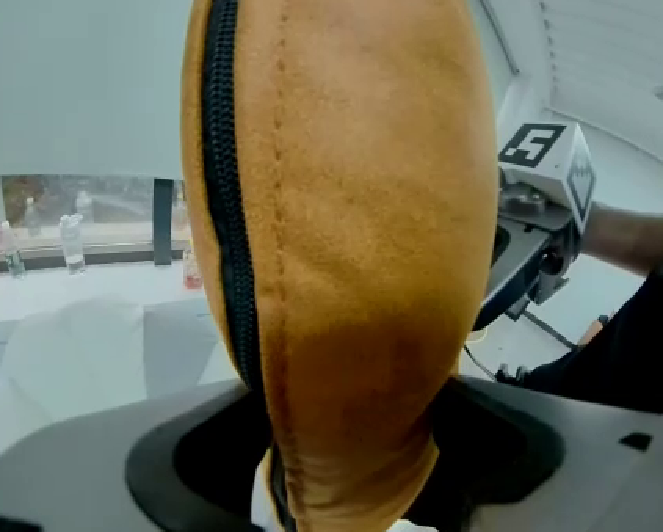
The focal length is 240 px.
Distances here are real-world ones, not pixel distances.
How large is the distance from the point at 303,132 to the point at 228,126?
1.7cm

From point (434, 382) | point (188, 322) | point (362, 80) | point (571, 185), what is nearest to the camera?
point (362, 80)

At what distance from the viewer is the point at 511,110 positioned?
1792 mm

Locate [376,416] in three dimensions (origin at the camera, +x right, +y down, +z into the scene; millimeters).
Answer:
(14, 49, 68)

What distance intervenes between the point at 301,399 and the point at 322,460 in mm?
35

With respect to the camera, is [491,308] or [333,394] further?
[491,308]

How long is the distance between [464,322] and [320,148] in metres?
0.062

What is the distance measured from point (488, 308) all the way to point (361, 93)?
0.137m

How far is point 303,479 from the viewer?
7.8 cm

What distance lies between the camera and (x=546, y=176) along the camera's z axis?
11.6 cm

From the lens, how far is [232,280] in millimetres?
55

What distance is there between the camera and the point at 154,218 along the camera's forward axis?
33.70 inches

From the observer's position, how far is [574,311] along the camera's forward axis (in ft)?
7.217

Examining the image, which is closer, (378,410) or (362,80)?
(362,80)

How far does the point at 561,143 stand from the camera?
4.37 inches

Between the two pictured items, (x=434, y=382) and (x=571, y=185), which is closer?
(x=434, y=382)

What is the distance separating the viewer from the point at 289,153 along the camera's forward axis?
0.156 ft

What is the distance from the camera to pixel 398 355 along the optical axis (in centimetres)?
6.2

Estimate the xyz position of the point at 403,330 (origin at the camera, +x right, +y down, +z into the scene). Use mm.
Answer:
(19, 17, 60)

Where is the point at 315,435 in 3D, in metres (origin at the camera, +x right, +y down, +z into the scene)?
(-0.006, 0.056, 0.069)

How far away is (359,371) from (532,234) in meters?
0.154

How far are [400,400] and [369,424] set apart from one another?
0.044 feet

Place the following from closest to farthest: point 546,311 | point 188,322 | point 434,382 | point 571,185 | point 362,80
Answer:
point 362,80 < point 434,382 < point 571,185 < point 188,322 < point 546,311
